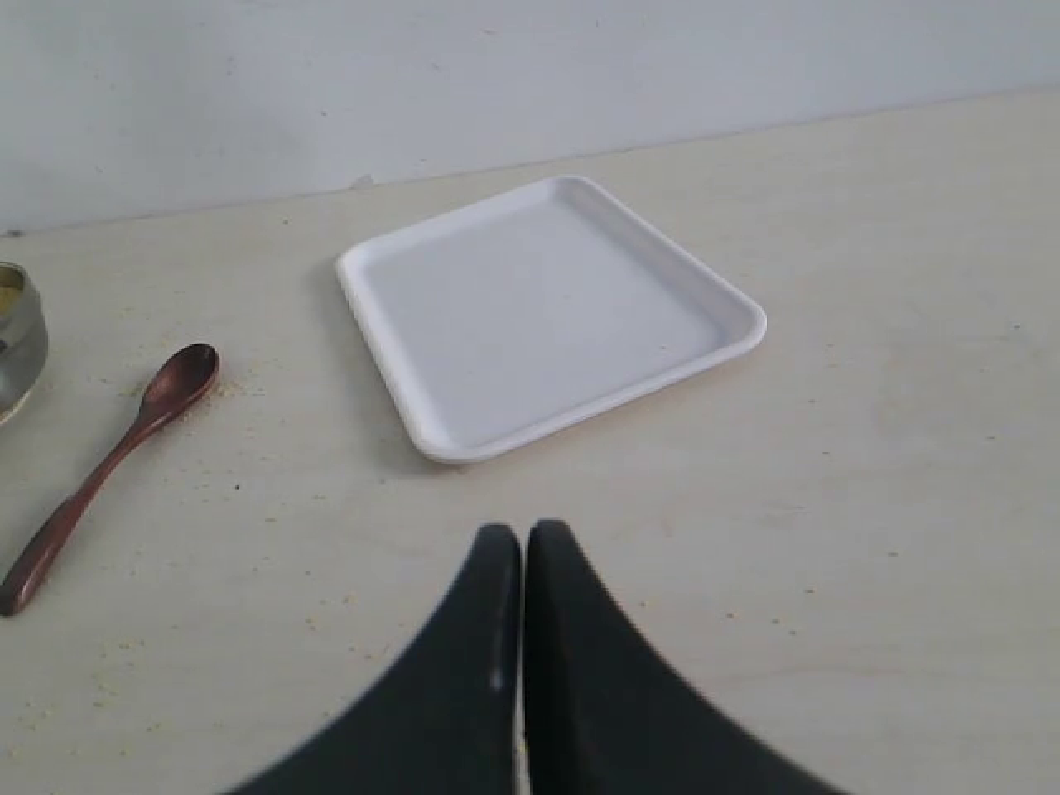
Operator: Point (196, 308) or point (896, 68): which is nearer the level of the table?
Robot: point (196, 308)
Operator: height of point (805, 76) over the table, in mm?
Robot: around 39 millimetres
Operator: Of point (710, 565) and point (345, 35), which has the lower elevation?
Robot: point (710, 565)
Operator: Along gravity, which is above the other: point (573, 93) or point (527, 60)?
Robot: point (527, 60)
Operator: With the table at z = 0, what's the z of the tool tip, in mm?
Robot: around 169 millimetres
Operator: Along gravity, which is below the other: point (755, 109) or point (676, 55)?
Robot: point (755, 109)
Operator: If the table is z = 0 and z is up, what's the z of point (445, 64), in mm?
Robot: around 90 millimetres
